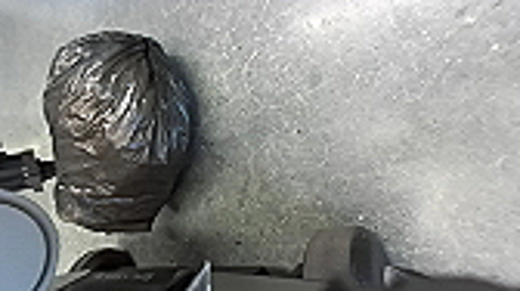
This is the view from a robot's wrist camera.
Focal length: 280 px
Could you tell me how long the trash bag @ x=116, y=131 is in the real world in mm? Use a full sentence.
Tip to tip, the trash bag @ x=116, y=131 measures about 316 mm.
